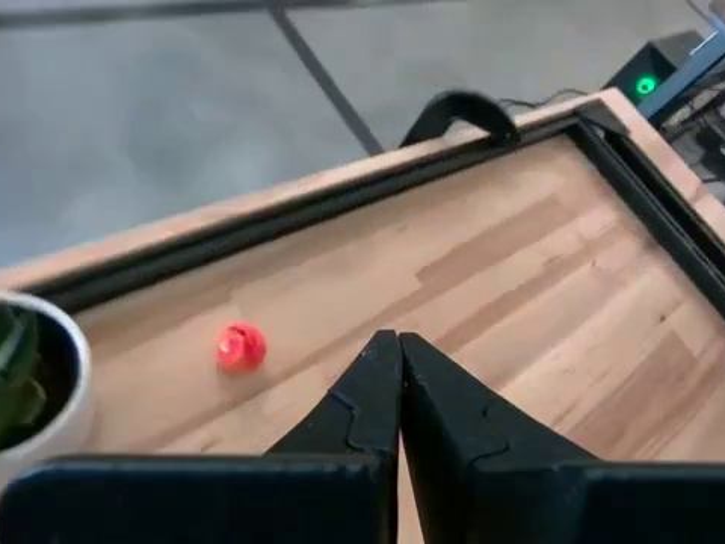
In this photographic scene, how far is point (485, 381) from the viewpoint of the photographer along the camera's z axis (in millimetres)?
383

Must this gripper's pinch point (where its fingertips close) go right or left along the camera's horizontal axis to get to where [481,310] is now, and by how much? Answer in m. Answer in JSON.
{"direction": "right", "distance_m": 0.093}

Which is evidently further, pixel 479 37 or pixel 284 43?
pixel 479 37

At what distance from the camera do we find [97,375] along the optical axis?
279 millimetres

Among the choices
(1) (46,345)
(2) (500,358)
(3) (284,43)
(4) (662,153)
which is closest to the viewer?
(1) (46,345)

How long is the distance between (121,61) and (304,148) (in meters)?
0.631

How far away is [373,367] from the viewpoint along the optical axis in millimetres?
85

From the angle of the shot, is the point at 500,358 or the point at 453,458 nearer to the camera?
the point at 453,458

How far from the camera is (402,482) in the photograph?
0.319 metres

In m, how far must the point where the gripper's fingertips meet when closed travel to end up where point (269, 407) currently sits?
0.221

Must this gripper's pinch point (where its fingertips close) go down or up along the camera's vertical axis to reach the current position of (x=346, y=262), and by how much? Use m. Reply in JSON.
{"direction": "up", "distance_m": 0.028}

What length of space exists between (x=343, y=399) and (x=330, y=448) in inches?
0.52

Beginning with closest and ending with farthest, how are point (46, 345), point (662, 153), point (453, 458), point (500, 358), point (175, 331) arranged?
point (453, 458) < point (46, 345) < point (175, 331) < point (500, 358) < point (662, 153)

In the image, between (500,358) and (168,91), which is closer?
(500,358)

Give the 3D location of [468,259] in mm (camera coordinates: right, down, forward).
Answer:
(95, -11, 439)

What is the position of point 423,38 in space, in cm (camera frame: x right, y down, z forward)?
(28.4, -108.4, 228.2)

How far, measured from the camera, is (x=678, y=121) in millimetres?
2290

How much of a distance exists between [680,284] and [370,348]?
0.568 m

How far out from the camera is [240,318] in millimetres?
330

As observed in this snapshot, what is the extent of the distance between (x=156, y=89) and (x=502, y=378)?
1506mm

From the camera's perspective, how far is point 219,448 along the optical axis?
0.286 m

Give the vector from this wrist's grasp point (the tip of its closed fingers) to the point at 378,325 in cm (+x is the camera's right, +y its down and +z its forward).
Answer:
(0.5, 2.0, 26.0)

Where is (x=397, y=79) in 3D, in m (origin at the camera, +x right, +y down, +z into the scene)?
(0.147, -0.800, 2.042)

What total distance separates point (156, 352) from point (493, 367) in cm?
25.1

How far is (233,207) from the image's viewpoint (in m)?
0.360

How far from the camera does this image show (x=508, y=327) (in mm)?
419

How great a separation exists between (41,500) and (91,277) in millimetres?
295
